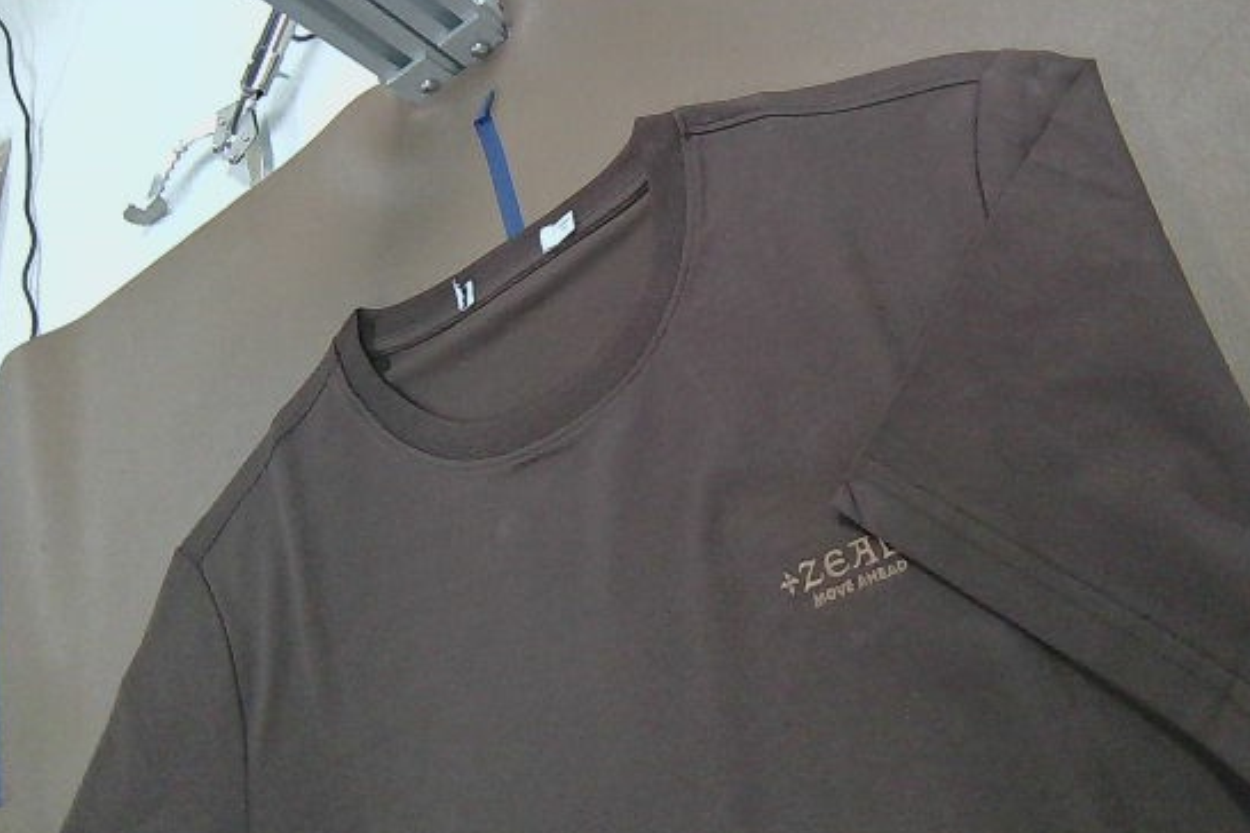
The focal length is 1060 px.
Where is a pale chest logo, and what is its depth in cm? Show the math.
Pixel: (861, 561)
Edges: (789, 596), (892, 547)
Size in pixels = √((892 − 789)² + (596 − 547)²) = 114 px
Actual size ≈ 4.1 cm
Depth = focal length × actual size ÷ size in pixels = 1060 × 4.1 ÷ 114 = 38.1 cm
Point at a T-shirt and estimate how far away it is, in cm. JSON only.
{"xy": [811, 527], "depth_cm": 37.5}
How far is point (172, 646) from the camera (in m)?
0.517
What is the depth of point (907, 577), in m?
0.353
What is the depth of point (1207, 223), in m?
0.341
